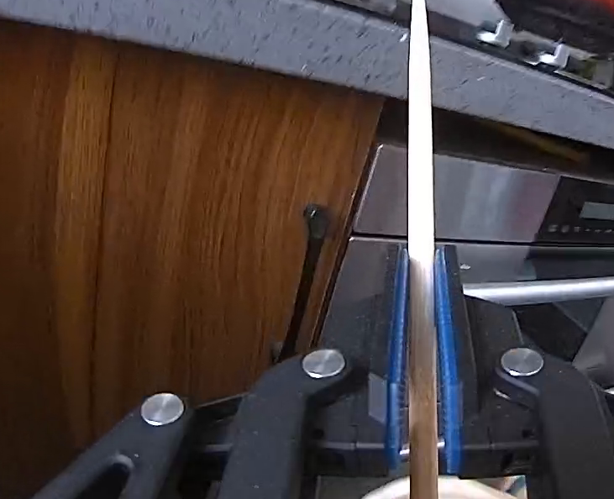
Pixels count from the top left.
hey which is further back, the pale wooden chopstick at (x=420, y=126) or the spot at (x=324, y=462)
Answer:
The pale wooden chopstick at (x=420, y=126).
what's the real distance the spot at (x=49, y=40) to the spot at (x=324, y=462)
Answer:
288 millimeters.
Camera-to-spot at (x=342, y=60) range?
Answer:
297 millimeters.
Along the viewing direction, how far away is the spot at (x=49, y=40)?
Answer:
264 millimeters.
